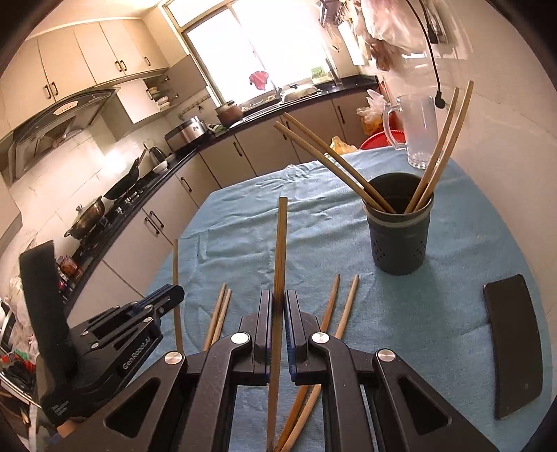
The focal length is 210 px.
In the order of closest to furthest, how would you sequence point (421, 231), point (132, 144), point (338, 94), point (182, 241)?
point (421, 231) → point (182, 241) → point (338, 94) → point (132, 144)

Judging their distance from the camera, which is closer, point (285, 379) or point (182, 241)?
point (285, 379)

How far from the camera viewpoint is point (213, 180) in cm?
171.8

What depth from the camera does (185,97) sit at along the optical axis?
168.1cm

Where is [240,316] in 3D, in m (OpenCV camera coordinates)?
(-0.048, 0.108, 0.287)

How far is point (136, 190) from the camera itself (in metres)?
1.252

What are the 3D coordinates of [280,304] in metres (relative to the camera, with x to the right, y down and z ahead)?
(0.003, 0.037, 0.118)

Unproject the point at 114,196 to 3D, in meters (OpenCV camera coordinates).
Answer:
(-1.097, -0.302, 1.136)

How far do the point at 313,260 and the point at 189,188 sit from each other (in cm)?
137.5

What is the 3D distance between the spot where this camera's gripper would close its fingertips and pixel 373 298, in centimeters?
15.5

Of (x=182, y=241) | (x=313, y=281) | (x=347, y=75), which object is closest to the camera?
(x=313, y=281)

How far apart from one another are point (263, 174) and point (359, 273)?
149.5 centimetres

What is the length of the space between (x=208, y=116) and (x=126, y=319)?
86.21 inches

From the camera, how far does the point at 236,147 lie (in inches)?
58.98

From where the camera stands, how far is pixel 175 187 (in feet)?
4.287

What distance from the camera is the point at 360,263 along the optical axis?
0.889 ft

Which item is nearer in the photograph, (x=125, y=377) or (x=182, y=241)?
(x=125, y=377)

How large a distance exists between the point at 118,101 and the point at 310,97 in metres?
1.465

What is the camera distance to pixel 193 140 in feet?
4.977

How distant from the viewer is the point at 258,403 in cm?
18.5

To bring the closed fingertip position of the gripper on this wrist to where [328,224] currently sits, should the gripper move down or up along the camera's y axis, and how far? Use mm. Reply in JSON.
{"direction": "up", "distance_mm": 63}

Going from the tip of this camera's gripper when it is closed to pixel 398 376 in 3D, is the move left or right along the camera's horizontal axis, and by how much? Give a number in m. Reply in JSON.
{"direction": "right", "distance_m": 0.040}

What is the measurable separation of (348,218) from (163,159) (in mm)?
1850

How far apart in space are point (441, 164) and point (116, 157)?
2.012m

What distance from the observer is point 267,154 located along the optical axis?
1503 mm

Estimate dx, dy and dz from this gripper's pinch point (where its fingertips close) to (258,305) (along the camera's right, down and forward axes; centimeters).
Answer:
(-2.4, 5.5, 16.0)

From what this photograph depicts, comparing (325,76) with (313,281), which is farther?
(325,76)
